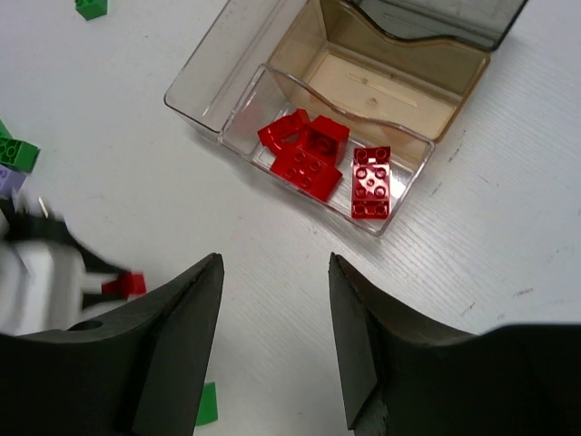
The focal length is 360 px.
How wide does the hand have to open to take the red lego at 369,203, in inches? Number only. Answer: 1.2
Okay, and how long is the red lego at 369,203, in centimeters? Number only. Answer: 6.1
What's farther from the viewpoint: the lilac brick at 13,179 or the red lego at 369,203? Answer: lilac brick
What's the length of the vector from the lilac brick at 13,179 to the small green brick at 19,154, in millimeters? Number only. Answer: 32
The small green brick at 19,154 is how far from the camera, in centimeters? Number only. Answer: 41.6
